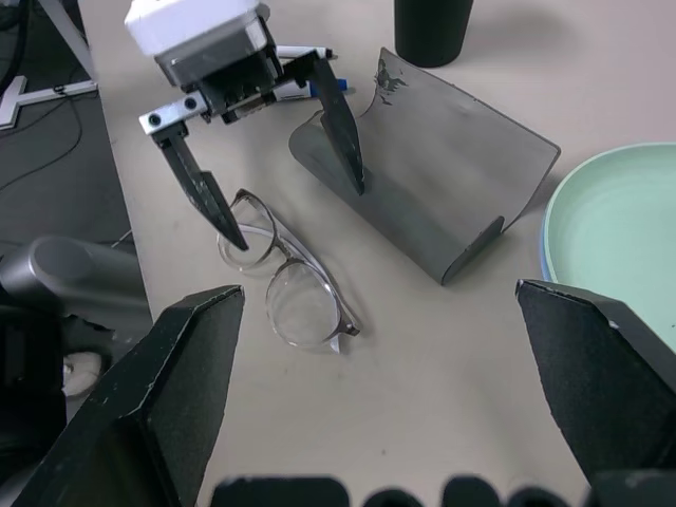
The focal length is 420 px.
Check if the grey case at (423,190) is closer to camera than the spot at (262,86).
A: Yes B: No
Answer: B
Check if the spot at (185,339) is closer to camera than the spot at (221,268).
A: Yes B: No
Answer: A
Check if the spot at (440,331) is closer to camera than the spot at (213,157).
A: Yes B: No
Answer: A
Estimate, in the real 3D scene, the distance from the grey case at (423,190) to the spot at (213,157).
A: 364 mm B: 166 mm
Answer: B
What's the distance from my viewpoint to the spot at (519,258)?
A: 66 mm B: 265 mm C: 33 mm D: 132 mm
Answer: B
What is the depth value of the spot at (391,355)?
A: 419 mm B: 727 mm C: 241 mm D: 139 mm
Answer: C
